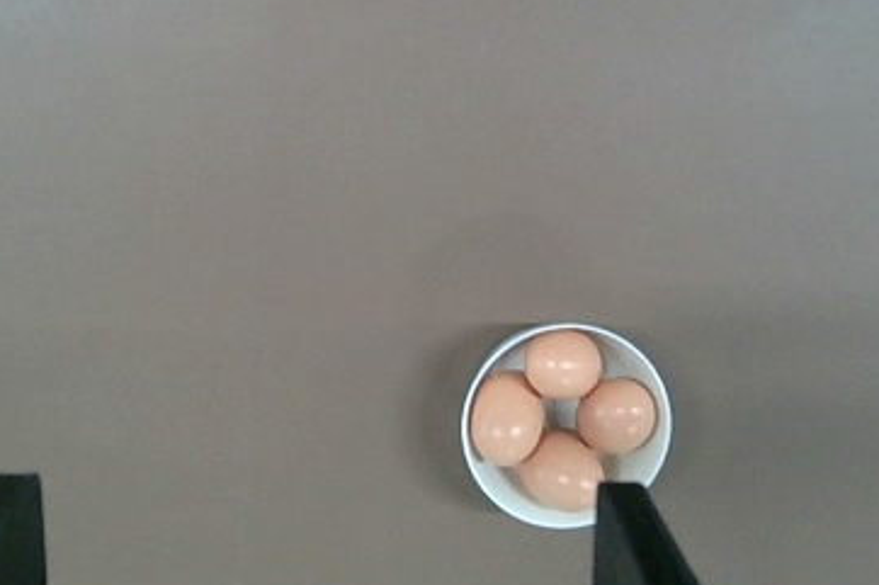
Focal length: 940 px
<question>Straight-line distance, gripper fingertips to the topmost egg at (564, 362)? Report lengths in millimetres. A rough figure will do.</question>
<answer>378 mm.</answer>
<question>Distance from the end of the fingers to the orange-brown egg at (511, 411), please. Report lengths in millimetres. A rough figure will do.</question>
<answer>378 mm.</answer>
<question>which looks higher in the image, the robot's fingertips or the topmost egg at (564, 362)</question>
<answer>The topmost egg at (564, 362).</answer>
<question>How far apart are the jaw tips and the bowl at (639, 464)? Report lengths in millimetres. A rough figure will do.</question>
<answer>421 mm.</answer>
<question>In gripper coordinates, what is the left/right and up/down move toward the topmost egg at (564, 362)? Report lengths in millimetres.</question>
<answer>Right 111 mm, down 94 mm.</answer>
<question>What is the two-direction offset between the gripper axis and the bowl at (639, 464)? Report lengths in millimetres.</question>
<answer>Right 158 mm, down 158 mm.</answer>
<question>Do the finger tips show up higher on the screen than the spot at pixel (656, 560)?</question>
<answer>Yes.</answer>
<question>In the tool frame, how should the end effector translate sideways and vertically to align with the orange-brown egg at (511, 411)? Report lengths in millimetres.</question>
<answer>Right 82 mm, down 122 mm.</answer>
